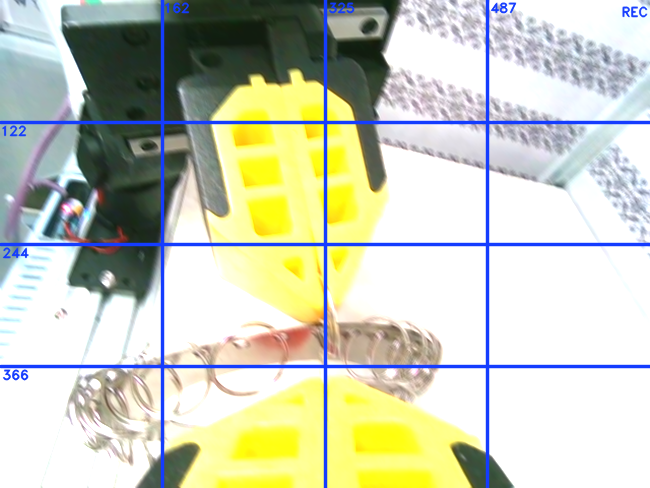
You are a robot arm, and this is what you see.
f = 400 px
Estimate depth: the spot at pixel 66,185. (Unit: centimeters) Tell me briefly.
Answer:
Roughly 43.4 cm from the viewpoint.
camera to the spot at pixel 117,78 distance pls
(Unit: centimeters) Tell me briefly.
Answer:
About 11.4 cm.
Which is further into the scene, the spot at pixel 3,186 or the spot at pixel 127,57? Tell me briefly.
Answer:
The spot at pixel 3,186 is the farther one.
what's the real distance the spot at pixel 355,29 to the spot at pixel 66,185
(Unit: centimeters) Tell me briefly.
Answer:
Approximately 41.8 cm.
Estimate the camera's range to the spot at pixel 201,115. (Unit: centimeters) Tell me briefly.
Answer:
It's about 10.3 cm away.
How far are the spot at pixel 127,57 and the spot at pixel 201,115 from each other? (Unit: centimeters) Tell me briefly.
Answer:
It comes to 3.0 cm.
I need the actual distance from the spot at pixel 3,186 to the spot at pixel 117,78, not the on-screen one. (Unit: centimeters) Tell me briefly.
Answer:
About 40.1 cm, straight-line.
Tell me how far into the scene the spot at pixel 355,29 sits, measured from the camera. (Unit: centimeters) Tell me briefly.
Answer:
It's roughly 13.8 cm from the lens.
